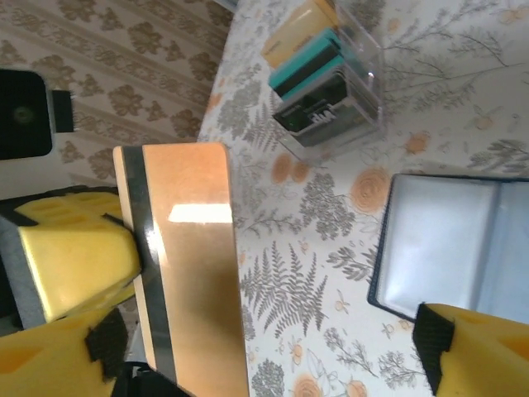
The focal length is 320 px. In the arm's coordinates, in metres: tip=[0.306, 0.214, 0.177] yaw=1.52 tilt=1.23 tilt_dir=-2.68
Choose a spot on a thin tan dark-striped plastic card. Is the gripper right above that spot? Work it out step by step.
Thin tan dark-striped plastic card: pixel (194, 265)
Going straight down, the gripper lands at: (271, 321)
Offset right in the picture ≈ -0.007 m
Offset up in the picture ≈ 0.015 m
Picture right, in the arm's axes = (cos(yaw), sin(yaw)) = (cos(1.52), sin(1.52)) = (0.051, 0.999)
Picture up, in the arm's axes = (-sin(yaw), cos(yaw)) = (-0.999, 0.051)
Move = offset right × picture right + offset up × picture up = -0.007 × (0.051, 0.999) + 0.015 × (-0.999, 0.051) = (-0.015, -0.006) m
New position = tip + move = (0.306, 0.214) + (-0.015, -0.006) = (0.291, 0.208) m
Length of the move = √((-0.015)² + (-0.006)²) = 0.016 m
Lined up (within 0.02 m)? 0.016 < 0.02, so yes
